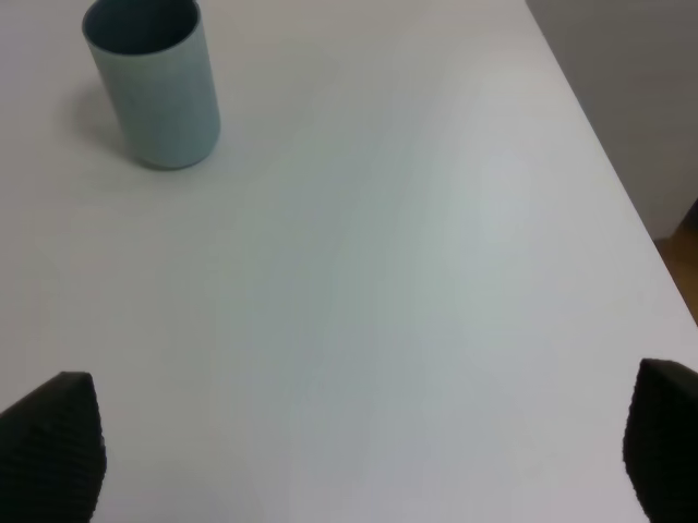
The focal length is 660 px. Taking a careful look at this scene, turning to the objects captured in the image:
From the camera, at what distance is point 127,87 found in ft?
1.33

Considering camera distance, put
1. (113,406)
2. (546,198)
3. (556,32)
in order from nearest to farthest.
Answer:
(113,406)
(546,198)
(556,32)

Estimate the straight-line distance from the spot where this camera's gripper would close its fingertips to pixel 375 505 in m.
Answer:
0.23

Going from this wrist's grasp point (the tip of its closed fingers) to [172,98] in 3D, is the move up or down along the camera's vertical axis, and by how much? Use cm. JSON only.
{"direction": "up", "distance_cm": 13.2}

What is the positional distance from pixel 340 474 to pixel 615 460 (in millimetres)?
147

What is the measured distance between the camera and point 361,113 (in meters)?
0.52

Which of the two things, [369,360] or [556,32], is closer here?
[369,360]

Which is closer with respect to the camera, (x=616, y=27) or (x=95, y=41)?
(x=95, y=41)

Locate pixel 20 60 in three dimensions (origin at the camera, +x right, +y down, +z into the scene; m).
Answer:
(-0.267, -0.163, 0.541)

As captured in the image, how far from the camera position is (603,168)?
49.9cm

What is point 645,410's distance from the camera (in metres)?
0.12

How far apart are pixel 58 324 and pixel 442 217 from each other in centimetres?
25.3

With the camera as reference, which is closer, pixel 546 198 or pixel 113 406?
pixel 113 406

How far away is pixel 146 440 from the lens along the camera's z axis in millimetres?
350

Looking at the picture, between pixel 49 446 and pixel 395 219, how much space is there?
0.37 metres

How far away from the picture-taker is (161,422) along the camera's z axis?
35.7 centimetres

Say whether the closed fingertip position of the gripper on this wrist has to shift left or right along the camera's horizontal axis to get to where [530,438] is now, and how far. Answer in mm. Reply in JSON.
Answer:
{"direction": "right", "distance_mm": 95}

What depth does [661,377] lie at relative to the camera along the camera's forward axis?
4.35 inches

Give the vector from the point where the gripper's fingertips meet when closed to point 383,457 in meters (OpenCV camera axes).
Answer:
(0.014, 0.073, 0.232)

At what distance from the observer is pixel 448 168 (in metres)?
0.49

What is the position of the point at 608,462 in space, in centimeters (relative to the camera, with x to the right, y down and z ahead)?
(13.6, 10.7, 35.7)

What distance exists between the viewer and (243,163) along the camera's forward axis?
48.3cm

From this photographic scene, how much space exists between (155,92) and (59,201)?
0.11 meters

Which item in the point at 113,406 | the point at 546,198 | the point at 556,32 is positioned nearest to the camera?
the point at 113,406

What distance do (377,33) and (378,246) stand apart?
0.24 m

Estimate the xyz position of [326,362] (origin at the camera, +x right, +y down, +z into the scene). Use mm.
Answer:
(-14, 58, 385)

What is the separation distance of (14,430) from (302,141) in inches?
16.63
